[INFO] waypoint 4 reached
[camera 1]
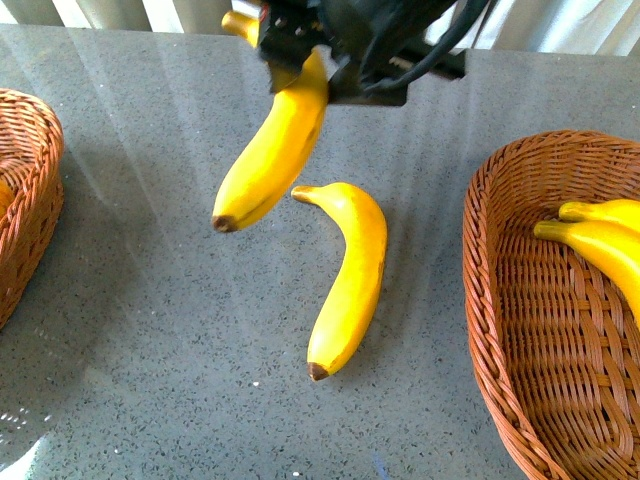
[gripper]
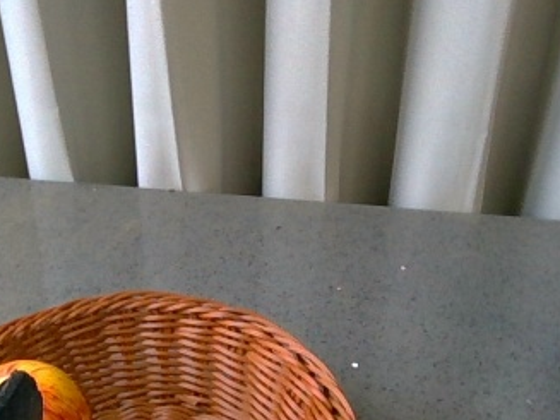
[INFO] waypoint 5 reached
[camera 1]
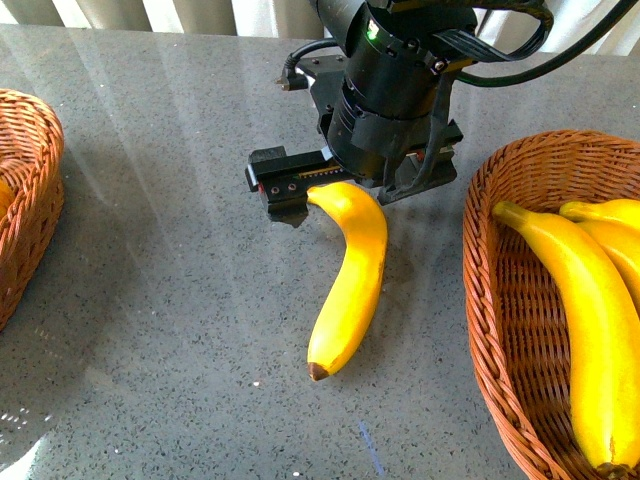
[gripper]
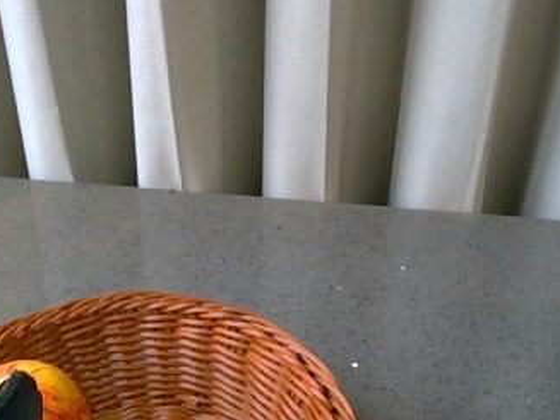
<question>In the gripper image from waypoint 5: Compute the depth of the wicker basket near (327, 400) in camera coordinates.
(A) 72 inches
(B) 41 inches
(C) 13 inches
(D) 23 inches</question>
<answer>C</answer>
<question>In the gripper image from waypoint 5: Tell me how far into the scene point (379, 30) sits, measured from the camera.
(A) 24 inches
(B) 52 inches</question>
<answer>A</answer>
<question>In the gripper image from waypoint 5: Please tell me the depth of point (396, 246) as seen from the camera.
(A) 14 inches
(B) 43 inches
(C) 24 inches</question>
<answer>C</answer>
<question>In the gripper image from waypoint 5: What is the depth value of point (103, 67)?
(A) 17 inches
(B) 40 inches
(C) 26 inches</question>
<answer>C</answer>
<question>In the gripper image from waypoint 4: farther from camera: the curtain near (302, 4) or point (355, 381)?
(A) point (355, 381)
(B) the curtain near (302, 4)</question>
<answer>B</answer>
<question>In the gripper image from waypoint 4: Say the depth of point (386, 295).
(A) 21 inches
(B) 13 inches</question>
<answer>A</answer>
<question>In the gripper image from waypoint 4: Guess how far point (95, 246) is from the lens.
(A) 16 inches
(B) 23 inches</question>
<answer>B</answer>
